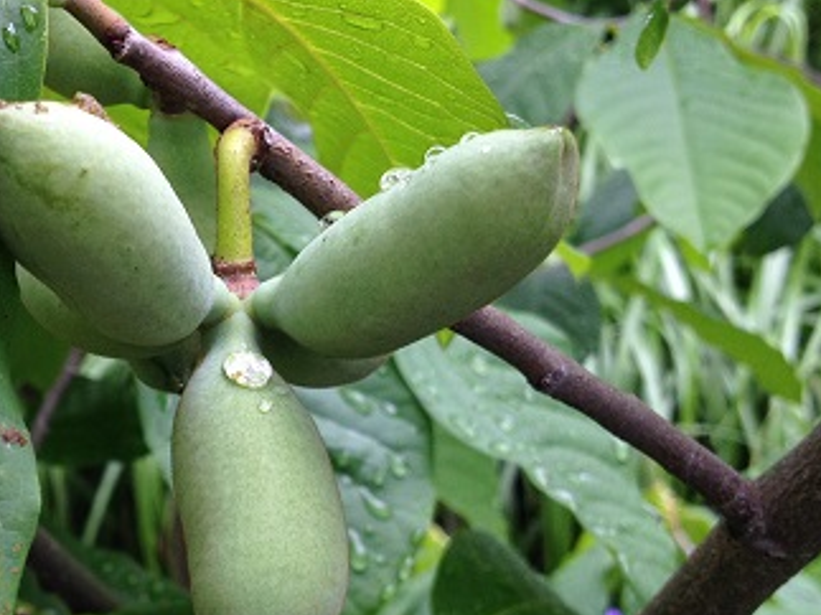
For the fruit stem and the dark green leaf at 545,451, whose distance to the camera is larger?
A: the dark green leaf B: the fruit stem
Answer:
A
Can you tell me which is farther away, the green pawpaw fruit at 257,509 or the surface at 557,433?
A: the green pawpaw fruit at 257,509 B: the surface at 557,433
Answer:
B
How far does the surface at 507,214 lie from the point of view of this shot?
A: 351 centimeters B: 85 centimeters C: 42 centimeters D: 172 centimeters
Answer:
C
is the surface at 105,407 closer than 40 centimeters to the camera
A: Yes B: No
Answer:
B
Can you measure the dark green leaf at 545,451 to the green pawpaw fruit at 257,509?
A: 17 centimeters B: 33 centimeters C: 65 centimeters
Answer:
B
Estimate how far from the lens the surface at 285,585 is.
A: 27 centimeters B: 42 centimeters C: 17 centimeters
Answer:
B
